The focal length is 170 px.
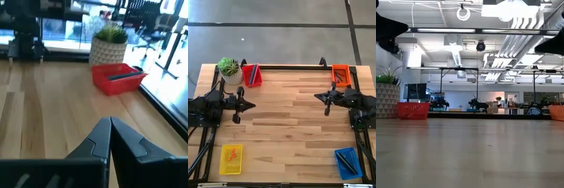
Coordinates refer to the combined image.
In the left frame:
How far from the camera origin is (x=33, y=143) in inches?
12.87

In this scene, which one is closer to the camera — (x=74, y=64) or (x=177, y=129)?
(x=177, y=129)

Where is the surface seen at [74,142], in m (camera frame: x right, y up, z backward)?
(-0.040, -0.099, -0.346)

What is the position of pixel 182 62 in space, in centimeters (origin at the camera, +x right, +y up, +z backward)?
(197.4, 69.2, -374.7)

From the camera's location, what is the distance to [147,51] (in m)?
3.79

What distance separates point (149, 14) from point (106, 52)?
204.5 cm

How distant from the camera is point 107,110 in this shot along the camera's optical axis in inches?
17.97

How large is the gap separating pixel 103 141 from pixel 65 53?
27.03 inches

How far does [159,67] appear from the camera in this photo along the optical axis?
3376 millimetres

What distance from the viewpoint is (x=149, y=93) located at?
53.9 centimetres

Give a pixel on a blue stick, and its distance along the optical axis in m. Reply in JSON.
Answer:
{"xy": [123, 75], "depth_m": 0.556}

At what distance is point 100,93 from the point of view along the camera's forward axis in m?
0.52

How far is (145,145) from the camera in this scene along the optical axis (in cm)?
6.7

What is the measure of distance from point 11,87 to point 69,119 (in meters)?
0.20

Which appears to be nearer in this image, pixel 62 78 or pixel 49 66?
pixel 62 78

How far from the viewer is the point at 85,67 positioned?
26.53 inches

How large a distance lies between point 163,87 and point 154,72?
573 millimetres

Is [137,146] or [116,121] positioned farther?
[116,121]
